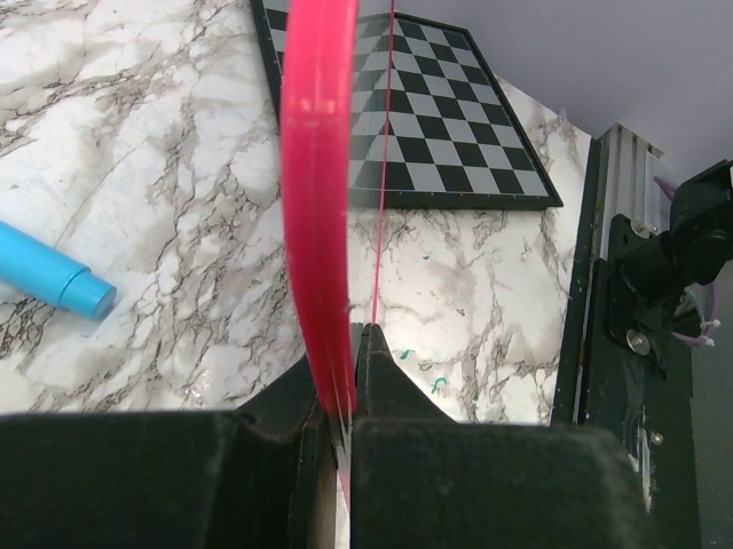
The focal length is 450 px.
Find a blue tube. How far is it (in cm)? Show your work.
Pixel: (31, 265)
Edge pixels: (37, 299), (61, 253)
Size in the image = √((61 − 37)² + (299 − 253)²) = 52 px
Actual size ≈ 3.1 cm
Distance from the camera = focal length × actual size ÷ size in the image = 450 × 3.1 ÷ 52 = 26.8 cm
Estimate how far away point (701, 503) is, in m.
0.400
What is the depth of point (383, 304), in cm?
38.2
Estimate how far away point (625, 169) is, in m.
0.647
